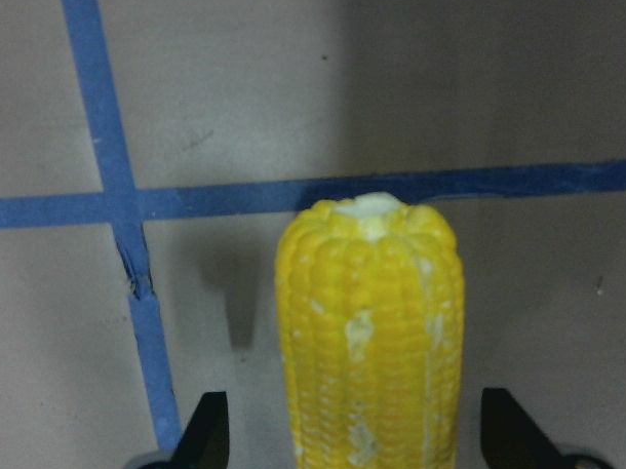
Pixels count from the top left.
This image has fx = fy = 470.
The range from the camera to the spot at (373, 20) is 133 millimetres.
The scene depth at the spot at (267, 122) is 142 millimetres.
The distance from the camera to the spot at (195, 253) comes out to 157 millimetres.
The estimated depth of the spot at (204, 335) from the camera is 167 millimetres.
